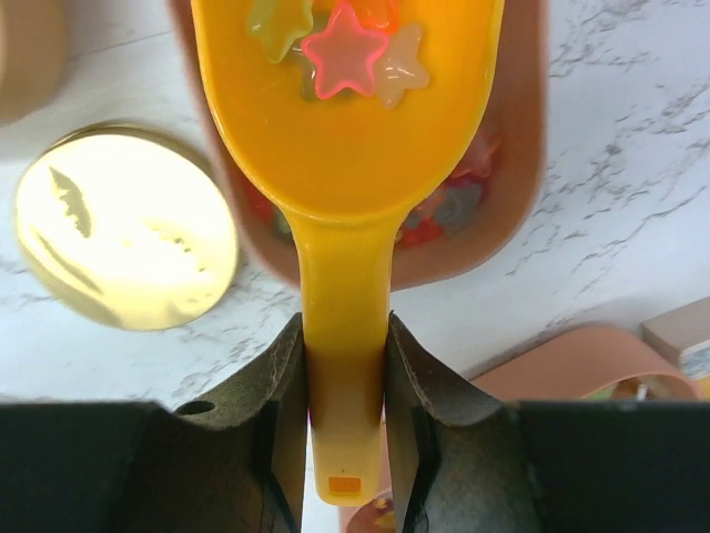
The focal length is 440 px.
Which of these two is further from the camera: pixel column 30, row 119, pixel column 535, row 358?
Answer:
Pixel column 535, row 358.
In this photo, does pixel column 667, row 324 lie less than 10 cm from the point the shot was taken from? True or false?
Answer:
False.
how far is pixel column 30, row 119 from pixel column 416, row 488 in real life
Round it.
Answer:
About 17 cm.
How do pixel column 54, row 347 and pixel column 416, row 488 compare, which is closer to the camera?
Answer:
Pixel column 416, row 488.
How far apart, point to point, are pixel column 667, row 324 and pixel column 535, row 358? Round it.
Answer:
About 7 cm.
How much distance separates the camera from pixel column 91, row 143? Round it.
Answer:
About 15 cm.
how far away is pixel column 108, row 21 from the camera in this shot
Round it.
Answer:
About 14 cm.
